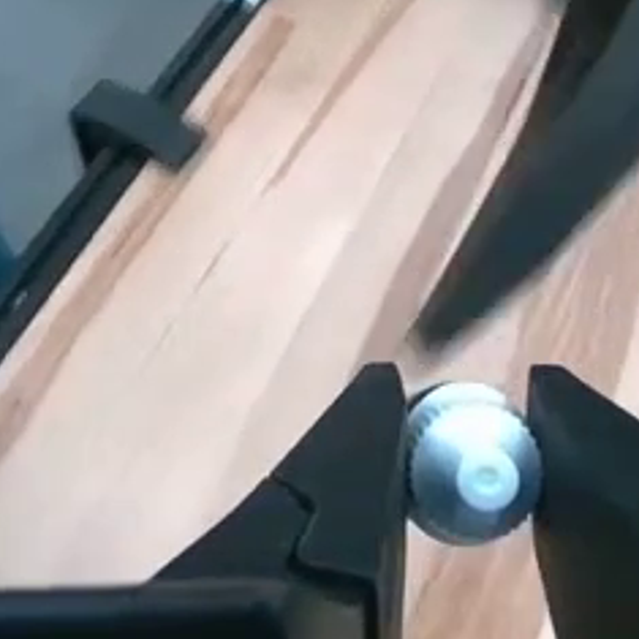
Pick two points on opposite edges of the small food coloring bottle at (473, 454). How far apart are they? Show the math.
Actual size ≈ 1.7 cm
Opposite edges: (469, 381), (478, 544)
Size in the image = √((478 − 469)² + (544 − 381)²) = 163 px
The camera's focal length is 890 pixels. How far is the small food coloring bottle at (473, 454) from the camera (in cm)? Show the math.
Distance = focal length × actual size / size in the image = 890 × 1.7 / 163 = 9.3 cm
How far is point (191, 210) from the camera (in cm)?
39.9
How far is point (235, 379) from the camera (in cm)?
36.0
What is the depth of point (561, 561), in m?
0.086
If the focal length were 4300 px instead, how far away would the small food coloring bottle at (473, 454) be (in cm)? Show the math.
Distance = focal length × actual size / size in the image = 4300 × 1.7 / 163 = 44.8 cm
